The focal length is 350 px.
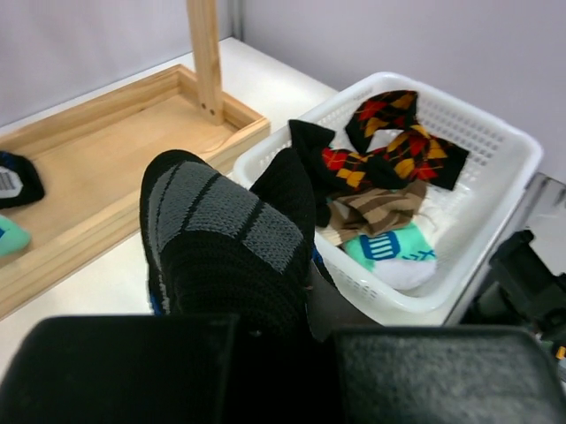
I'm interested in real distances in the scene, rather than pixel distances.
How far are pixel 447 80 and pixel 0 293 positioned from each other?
27.37 inches

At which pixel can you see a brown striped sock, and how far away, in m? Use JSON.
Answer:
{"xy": [380, 207], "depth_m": 0.403}

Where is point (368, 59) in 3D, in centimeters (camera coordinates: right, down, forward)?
(15.7, -29.8, 67.0)

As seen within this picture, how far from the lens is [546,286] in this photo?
0.910ft

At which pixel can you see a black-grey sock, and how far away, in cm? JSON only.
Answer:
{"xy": [222, 238], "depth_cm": 8.5}

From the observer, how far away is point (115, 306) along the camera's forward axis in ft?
1.27

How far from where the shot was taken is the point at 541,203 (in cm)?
53.0

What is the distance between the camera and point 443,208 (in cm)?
49.9

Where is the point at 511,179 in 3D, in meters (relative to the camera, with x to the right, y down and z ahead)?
(0.278, -0.041, 0.424)

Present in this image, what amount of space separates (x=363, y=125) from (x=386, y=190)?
15.4 cm

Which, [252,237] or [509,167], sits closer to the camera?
[252,237]

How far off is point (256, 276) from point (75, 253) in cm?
39.8

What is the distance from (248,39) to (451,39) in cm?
49.1

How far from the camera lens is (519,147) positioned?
46.3cm

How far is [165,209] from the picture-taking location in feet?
0.33

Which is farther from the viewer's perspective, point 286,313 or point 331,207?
point 331,207

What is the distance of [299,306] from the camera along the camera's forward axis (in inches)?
3.28

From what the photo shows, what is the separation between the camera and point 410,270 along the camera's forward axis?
38.3 cm

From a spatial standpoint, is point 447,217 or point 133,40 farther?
point 133,40
